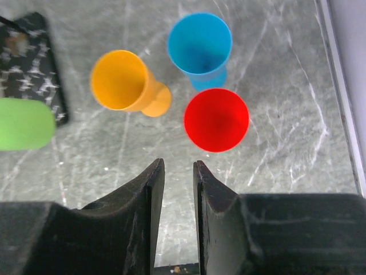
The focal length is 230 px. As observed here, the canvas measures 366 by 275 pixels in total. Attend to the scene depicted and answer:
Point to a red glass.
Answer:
(216,120)

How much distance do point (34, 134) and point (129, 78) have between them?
169 millimetres

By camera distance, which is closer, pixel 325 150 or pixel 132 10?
pixel 325 150

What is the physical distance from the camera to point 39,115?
1.123 ft

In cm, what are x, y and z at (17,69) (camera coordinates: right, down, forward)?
(-38.6, -15.0, 50.5)

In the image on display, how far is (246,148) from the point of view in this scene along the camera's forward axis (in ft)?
1.451

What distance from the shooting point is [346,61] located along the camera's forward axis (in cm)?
41.5

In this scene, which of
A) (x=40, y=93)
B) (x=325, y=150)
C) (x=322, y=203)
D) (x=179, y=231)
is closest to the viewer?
(x=322, y=203)

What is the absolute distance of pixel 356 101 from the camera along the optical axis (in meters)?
0.408

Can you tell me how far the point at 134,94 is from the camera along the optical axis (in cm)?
40.7

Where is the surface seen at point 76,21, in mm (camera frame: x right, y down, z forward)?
(-251, -258, 503)

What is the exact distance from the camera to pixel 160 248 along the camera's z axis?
46.9 cm

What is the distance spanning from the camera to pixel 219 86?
0.444 meters

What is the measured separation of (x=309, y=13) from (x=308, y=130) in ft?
0.736

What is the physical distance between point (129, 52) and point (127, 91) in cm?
9.2

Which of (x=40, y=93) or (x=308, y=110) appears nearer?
(x=308, y=110)

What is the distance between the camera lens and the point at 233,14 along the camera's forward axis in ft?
1.469
